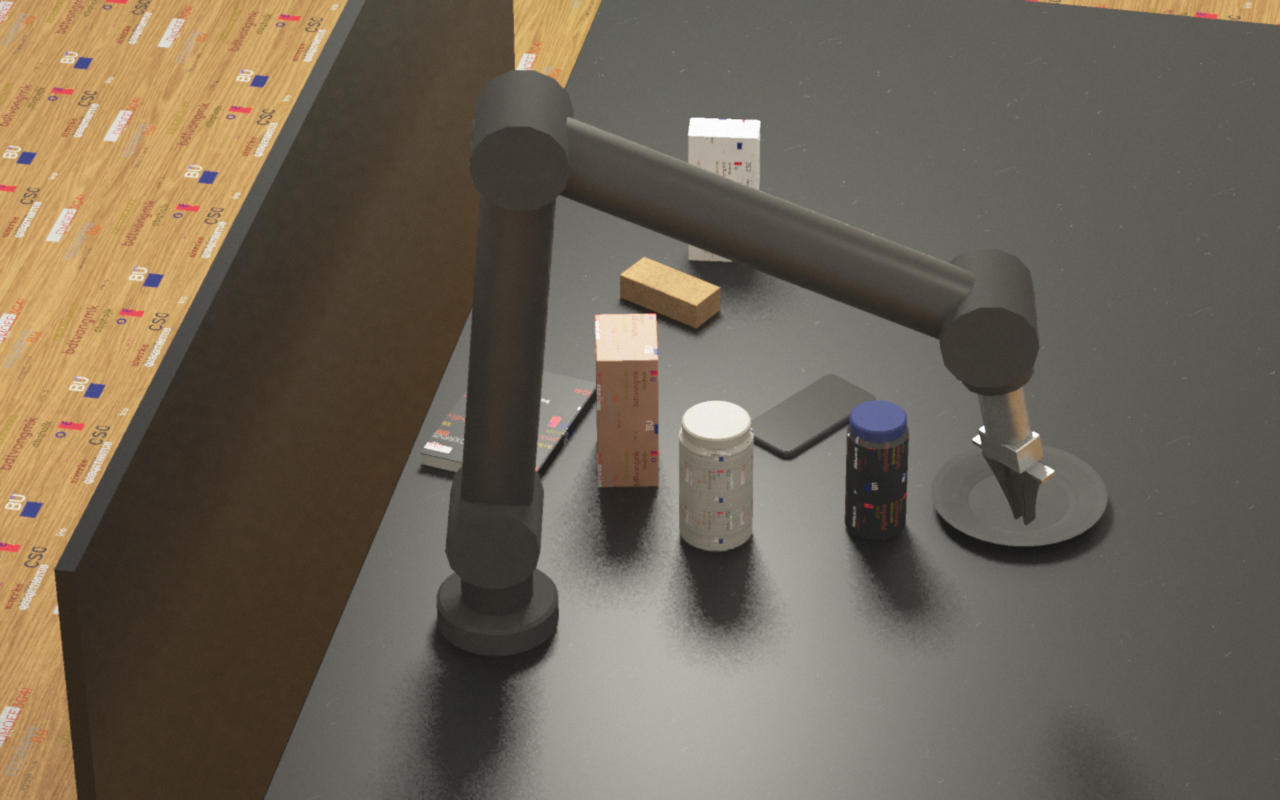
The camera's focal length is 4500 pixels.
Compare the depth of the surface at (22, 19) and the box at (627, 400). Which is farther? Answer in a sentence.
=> That would be the surface at (22, 19).
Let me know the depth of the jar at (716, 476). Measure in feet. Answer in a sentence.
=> Its depth is about 15.5 feet.
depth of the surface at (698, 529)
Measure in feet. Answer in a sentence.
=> I'd estimate 15.7 feet.
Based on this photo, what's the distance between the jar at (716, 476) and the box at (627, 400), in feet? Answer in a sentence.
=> The distance is about 0.5 feet.
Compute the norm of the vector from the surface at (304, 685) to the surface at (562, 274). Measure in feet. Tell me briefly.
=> Somewhere around 1.8 feet.
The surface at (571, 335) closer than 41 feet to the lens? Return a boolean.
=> true
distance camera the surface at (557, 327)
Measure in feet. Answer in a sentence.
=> I'd say 16.9 feet.
